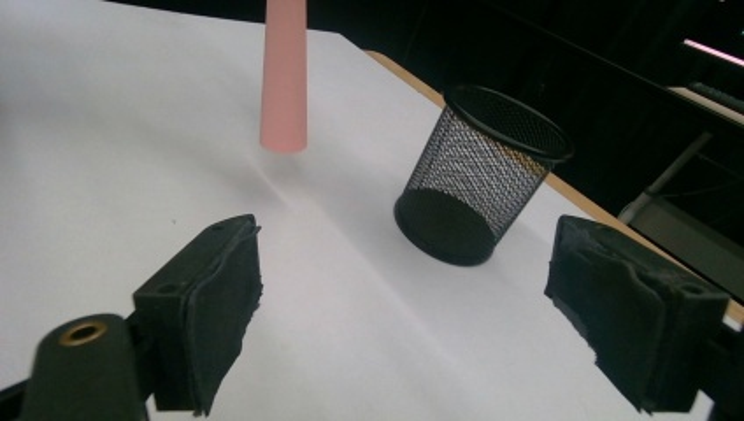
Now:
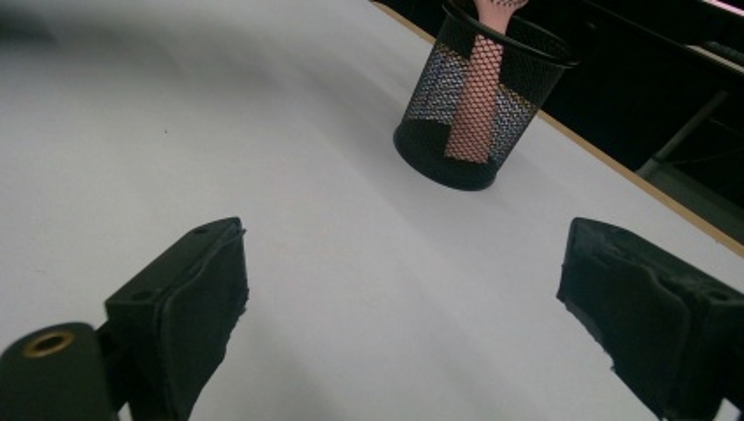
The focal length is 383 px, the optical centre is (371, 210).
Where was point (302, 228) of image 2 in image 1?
[306, 321]
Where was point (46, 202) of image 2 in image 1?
[58, 309]
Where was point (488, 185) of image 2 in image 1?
[486, 259]
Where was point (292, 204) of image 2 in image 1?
[296, 293]
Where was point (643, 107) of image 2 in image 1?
[634, 142]
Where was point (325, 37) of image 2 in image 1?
[326, 99]
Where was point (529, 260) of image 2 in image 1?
[526, 340]
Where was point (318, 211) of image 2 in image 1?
[321, 300]
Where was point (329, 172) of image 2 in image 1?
[331, 254]
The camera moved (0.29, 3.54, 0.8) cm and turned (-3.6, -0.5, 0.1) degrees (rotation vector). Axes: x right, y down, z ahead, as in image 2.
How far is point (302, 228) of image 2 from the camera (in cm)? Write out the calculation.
Same point in image 1: (306, 321)
Lens distortion: small
With the camera's turn undone = (306, 321) rotated by (3.6, 0.5, -0.1) degrees = (311, 295)
Disparity in y = 295 - 228 = 67 px
Pixels from centre = 295 - 210 = 85 px
Depth = (focal length · move down - pixels from centre · move ahead) / disparity = (383 · 3.54 - 85 · 0.8) / 67 = (1355.82 - 68) / 67 = 1287.82 / 67 = 19.2 cm
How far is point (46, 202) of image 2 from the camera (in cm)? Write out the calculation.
Same point in image 1: (58, 309)
Lens distortion: small
With the camera's turn undone = (58, 309) rotated by (3.6, 0.5, -0.1) degrees = (68, 284)
Disparity in y = 284 - 202 = 82 px
Pixels from centre = 284 - 210 = 74 px
Depth = (focal length · move down - pixels from centre · move ahead) / disparity = (383 · 3.54 - 74 · 0.8) / 82 = (1355.82 - 59.2) / 82 = 1296.62 / 82 = 15.8 cm
